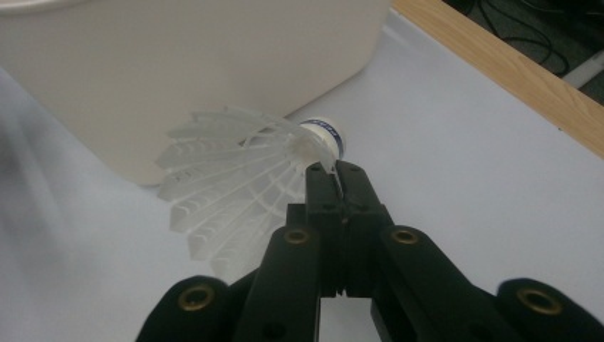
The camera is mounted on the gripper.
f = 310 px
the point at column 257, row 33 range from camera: 6.4 inches
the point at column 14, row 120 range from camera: 9.7 inches
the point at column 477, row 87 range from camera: 11.8 inches
